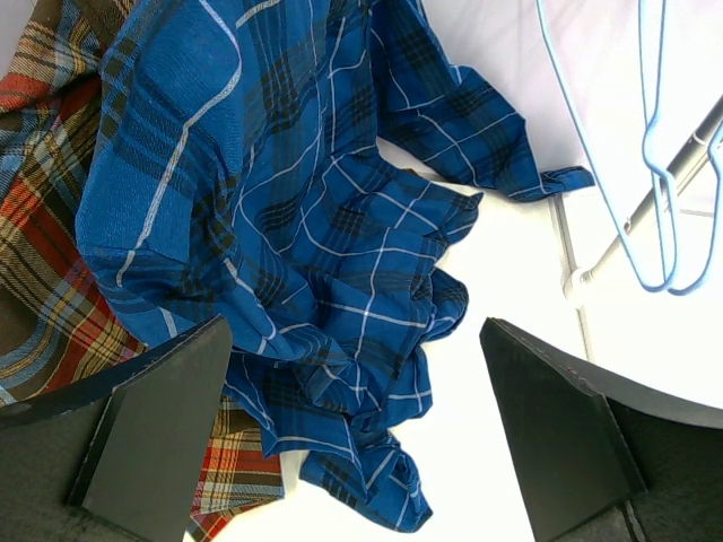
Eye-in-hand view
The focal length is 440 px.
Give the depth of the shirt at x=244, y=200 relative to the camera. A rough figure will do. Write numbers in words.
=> Thirty-five centimetres
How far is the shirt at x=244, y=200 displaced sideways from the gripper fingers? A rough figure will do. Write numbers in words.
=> Left: nine centimetres
